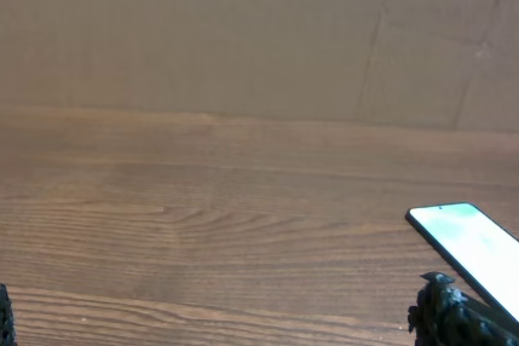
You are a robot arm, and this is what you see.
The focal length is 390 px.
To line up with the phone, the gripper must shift right.
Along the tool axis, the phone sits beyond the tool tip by 17.1 centimetres.
